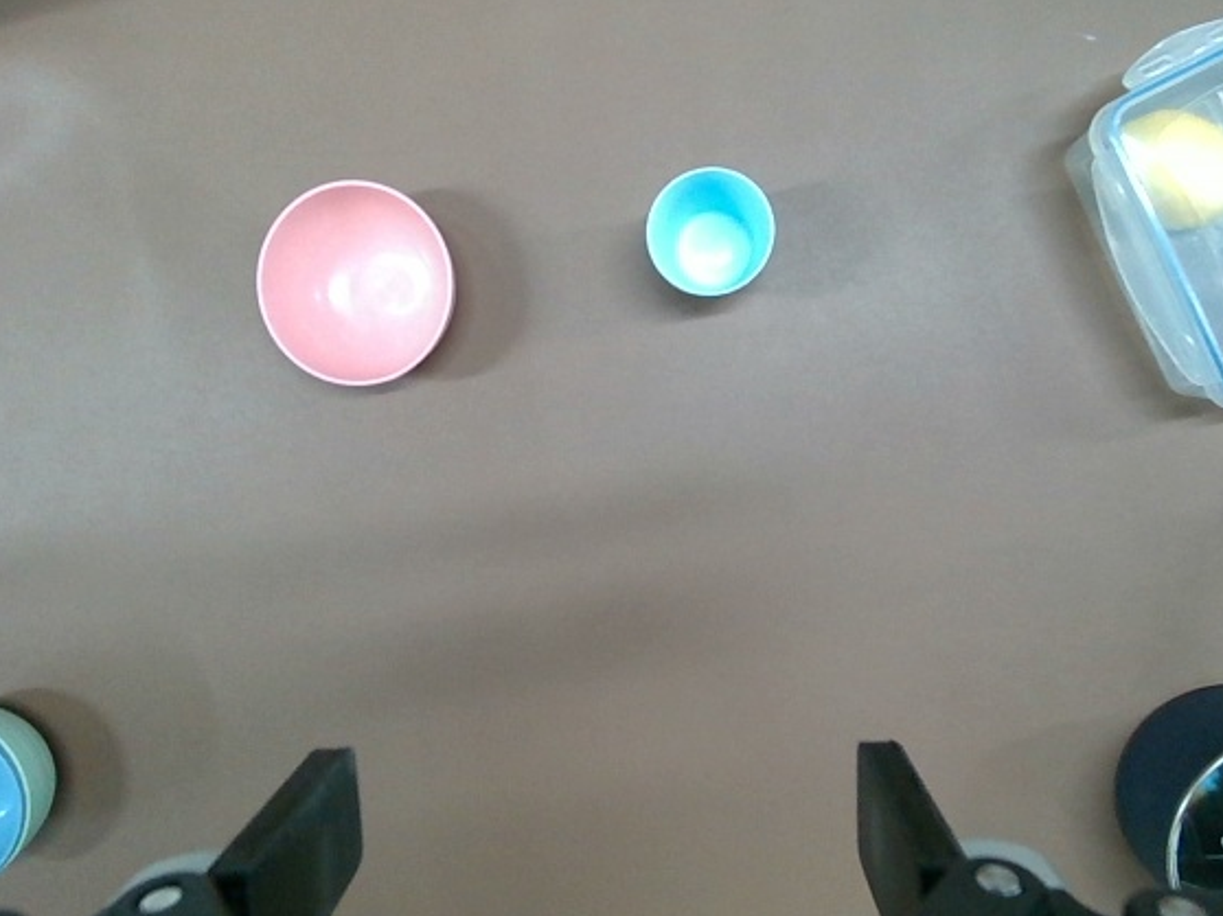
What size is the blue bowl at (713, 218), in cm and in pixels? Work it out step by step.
Physical size ≈ 8.2 cm
Edge pixels: (711, 167), (711, 294)
Apparent size = 294 − 167 = 127 px
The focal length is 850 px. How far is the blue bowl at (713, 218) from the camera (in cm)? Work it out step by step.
Depth = focal length × physical size ÷ apparent size = 850 × 8.2 ÷ 127 = 54.9 cm
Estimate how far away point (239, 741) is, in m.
0.652
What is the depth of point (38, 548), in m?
0.652
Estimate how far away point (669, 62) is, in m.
0.581
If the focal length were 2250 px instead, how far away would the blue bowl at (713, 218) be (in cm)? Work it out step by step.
Depth = focal length × physical size ÷ apparent size = 2250 × 8.2 ÷ 127 = 145.3 cm
